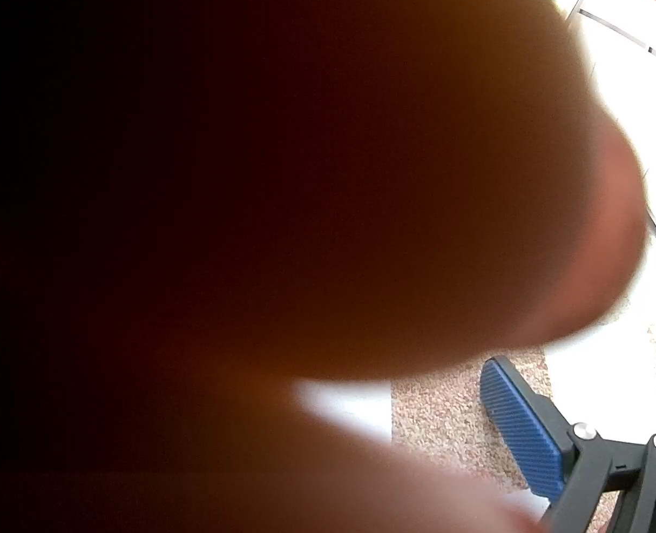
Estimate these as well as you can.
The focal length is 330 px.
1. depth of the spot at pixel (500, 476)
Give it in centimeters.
Approx. 9 cm
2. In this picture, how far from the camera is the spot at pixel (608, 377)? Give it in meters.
Approx. 0.10 m
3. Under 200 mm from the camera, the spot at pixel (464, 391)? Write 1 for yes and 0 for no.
1
